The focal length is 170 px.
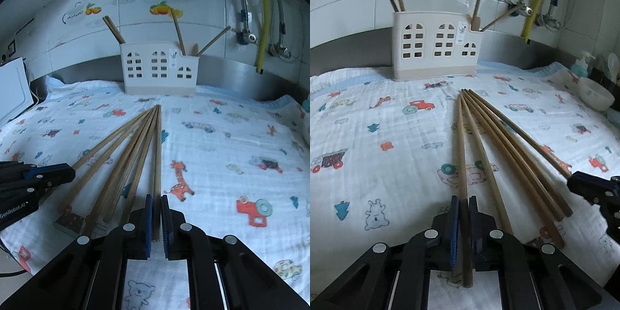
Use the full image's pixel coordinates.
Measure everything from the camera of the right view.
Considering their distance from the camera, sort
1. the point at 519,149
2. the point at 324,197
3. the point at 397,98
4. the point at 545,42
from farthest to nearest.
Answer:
the point at 545,42 → the point at 397,98 → the point at 519,149 → the point at 324,197

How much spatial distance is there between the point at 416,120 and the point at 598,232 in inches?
9.58

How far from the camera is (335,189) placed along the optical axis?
11.6cm

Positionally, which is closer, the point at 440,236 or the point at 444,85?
the point at 440,236

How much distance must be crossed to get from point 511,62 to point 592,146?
386 millimetres

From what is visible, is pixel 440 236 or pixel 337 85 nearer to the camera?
pixel 440 236

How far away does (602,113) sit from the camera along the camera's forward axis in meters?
0.357

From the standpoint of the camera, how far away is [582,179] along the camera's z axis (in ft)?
0.424

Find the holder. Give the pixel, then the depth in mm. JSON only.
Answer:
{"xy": [436, 45], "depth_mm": 269}

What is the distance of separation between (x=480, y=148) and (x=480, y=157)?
11 mm

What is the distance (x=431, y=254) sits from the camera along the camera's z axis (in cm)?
6.7

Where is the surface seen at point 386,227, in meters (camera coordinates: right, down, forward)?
(-0.058, 0.053, 0.105)

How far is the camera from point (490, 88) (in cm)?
30.5

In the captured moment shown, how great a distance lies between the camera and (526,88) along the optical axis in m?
0.339

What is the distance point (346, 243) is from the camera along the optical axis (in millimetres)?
88

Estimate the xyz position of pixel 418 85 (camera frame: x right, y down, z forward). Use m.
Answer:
(-0.083, -0.126, 0.278)

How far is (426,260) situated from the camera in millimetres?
61

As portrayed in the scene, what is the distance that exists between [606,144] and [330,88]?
574mm
